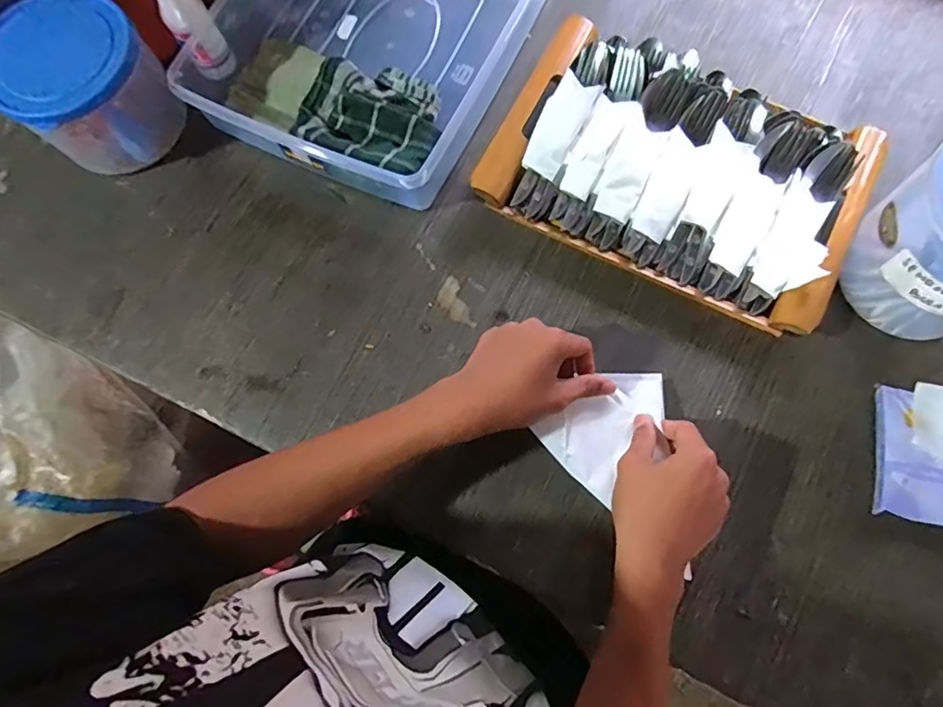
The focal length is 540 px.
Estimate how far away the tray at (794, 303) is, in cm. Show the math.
Edge pixels: (507, 112), (850, 247)
True span ≈ 35.2 cm
Span in the image = √((850 − 507)² + (247 − 112)²) = 369 px
Distance from the camera = focal length × true span ÷ span in the image = 540 × 35.2 ÷ 369 = 51.5 cm
